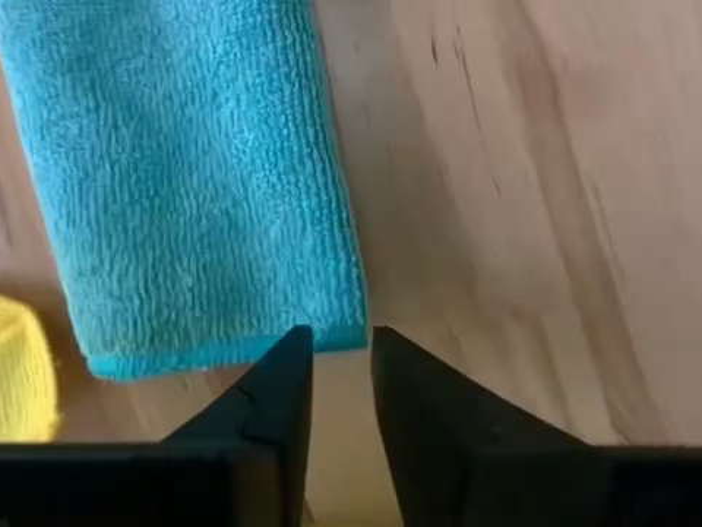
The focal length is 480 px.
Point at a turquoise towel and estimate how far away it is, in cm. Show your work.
Pixel: (171, 107)
Endpoints: (39, 199), (333, 143)
Apparent size = sqrt((333 - 39)^2 + (199 - 143)^2) = 299 px
Physical size ≈ 7.9 cm
Depth = focal length * physical size / apparent size = 480 * 7.9 / 299 = 12.7 cm
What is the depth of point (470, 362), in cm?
12.6
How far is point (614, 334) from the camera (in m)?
0.119
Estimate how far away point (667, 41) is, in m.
0.110
